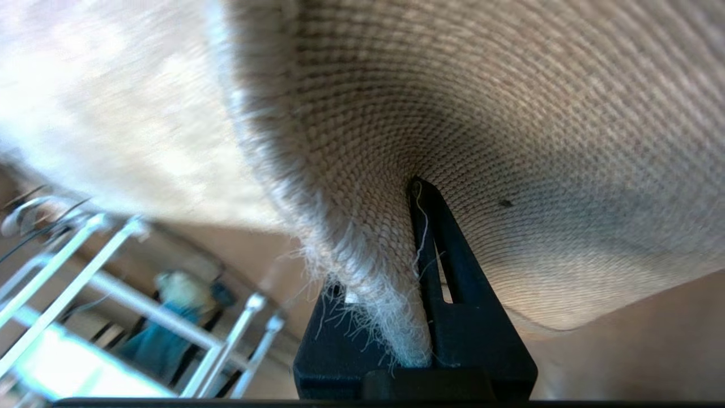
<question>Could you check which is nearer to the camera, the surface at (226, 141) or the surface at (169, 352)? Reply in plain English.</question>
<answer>The surface at (226, 141), by the look of it.</answer>
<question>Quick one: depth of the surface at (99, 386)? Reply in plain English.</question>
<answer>1.018 m, roughly.</answer>
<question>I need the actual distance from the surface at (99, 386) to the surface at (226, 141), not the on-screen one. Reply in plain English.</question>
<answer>Best guess: 1.018 m.</answer>
